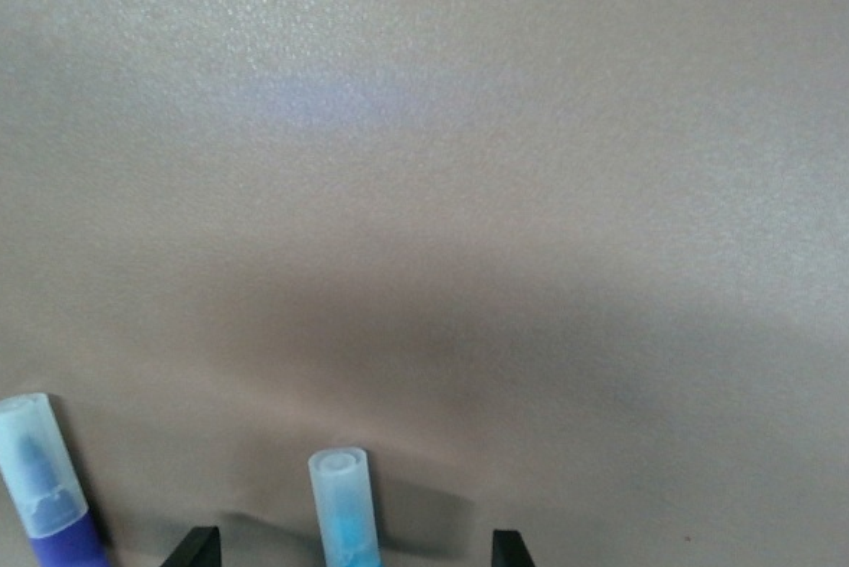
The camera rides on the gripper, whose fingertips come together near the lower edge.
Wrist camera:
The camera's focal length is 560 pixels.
### fingers to the purple marker at pixel [18, 424] how far
9.8 cm.

### Tell me the distance between the camera and the blue marker at pixel [339, 472].
14.8 cm.

### Move the jaws to point at the blue marker at pixel [339, 472]: how far each way?
0.5 cm to the left, then 2.8 cm up.

